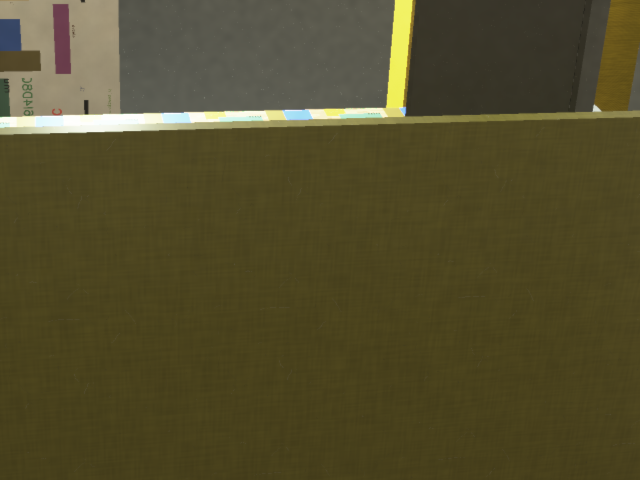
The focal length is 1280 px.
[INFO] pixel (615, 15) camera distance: 3.59 m
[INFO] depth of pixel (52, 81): 3.33 m
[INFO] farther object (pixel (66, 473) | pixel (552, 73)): Pixel (552, 73)
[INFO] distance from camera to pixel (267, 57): 5.36 m
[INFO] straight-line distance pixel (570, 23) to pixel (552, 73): 0.08 m
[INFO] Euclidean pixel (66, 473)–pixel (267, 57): 3.93 m
